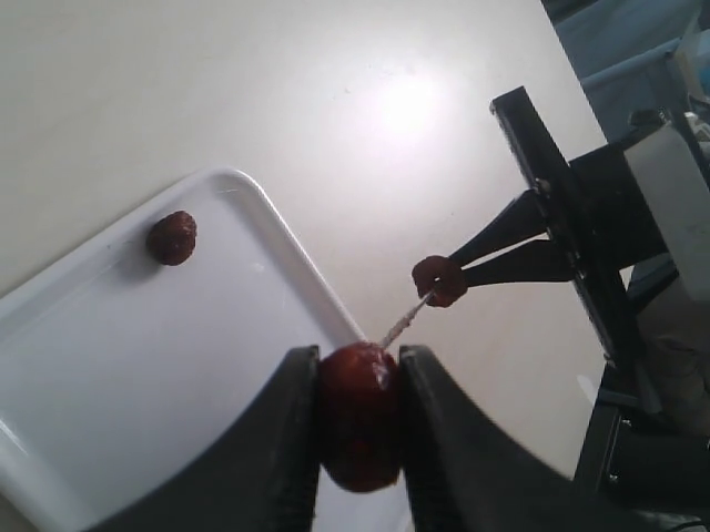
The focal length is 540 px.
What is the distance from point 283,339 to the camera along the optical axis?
0.335m

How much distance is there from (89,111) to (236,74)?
0.344ft

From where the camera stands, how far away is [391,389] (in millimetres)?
109

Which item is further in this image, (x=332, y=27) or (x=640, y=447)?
(x=640, y=447)

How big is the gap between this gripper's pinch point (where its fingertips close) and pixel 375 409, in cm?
1.3

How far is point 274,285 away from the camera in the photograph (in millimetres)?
340

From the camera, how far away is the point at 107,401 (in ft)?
0.846

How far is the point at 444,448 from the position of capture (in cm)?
7.7

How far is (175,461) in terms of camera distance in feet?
0.897

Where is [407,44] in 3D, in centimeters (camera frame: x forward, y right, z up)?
(51.2, 5.1, 18.4)

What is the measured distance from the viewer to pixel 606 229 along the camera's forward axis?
0.876 feet

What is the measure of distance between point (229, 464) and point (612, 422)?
1.917 ft

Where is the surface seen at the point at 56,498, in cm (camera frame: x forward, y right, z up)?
(23.4, -12.6, -10.9)

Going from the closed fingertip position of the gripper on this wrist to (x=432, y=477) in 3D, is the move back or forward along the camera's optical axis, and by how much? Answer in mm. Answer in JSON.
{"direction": "back", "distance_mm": 36}

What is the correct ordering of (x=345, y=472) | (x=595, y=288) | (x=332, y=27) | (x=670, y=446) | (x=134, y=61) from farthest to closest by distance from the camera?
1. (x=670, y=446)
2. (x=332, y=27)
3. (x=134, y=61)
4. (x=595, y=288)
5. (x=345, y=472)

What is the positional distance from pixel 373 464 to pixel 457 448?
0.036m

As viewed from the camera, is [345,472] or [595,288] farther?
[595,288]

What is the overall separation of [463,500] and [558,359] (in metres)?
0.549

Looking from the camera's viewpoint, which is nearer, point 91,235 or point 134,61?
point 91,235

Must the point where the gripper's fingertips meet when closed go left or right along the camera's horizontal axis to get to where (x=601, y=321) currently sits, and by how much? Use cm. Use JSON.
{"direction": "right", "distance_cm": 12.3}

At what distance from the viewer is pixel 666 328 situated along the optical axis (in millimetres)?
1080

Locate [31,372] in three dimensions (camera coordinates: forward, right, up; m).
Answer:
(0.240, -0.140, -0.057)

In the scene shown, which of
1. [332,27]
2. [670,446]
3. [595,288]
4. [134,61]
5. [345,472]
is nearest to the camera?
[345,472]

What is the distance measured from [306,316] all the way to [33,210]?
0.165 meters

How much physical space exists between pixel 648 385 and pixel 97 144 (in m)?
1.115

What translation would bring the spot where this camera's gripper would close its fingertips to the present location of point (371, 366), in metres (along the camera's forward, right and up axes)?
(-0.010, 0.002, 0.007)

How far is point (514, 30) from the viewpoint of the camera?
0.686 m
